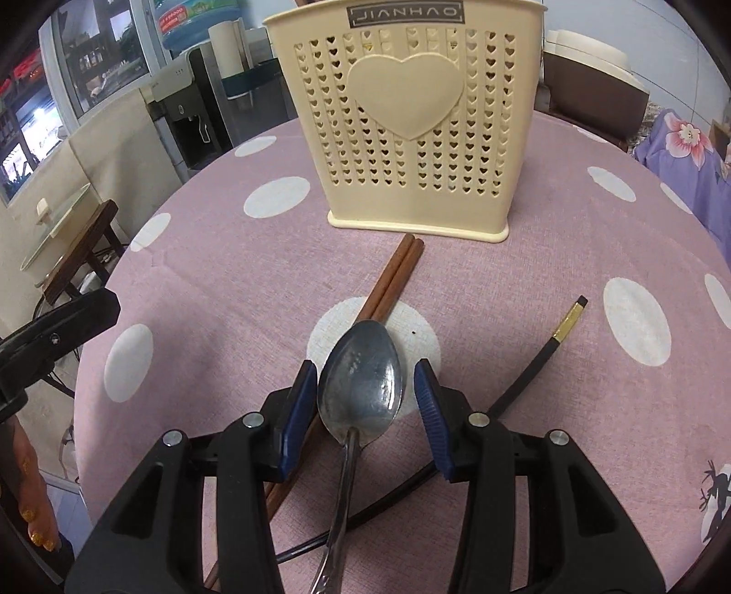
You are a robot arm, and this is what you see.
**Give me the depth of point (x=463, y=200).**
Approximately 15.9 centimeters

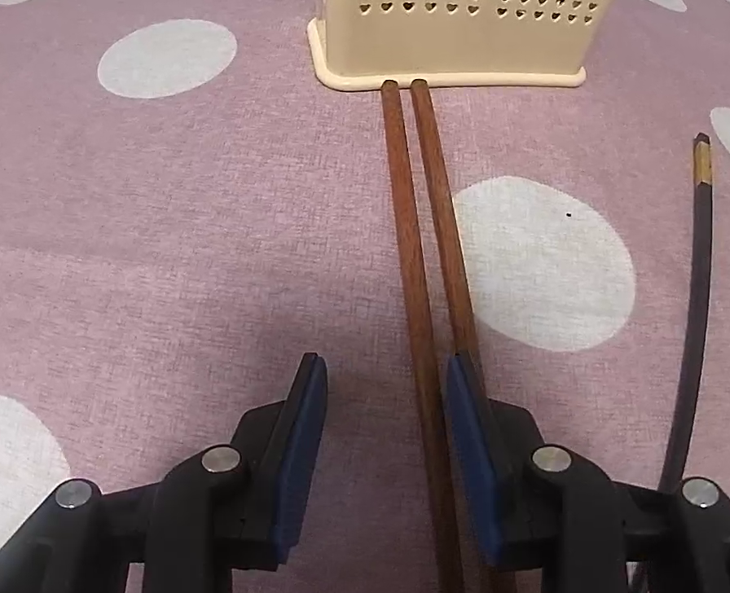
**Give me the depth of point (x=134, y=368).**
Approximately 13.1 centimeters

